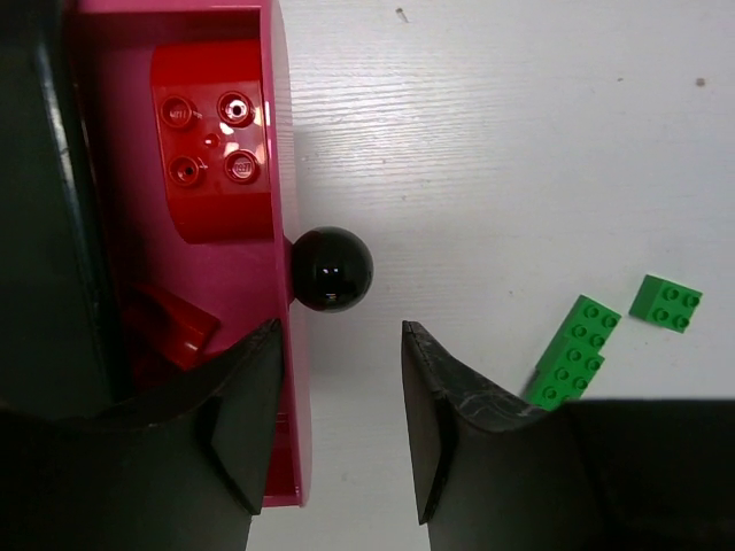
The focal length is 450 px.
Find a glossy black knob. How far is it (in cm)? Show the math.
Location: (330, 258)
Opposite edges: (332, 227), (332, 311)
Size in pixels = 311 - 227 = 84 px
Actual size: about 3.1 cm
Distance = focal length * actual size / size in pixels = 450 * 3.1 / 84 = 16.6 cm
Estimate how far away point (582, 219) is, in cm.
31.6
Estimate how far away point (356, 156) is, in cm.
30.0
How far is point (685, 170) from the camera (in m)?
0.312
